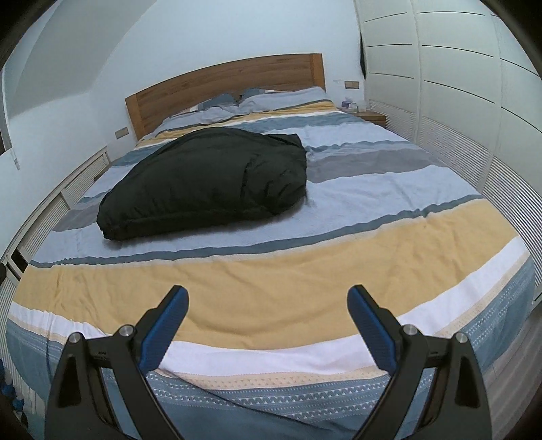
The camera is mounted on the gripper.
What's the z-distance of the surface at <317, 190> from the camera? 47.4 cm
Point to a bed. <305, 281>
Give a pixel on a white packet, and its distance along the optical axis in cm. no white packet in view
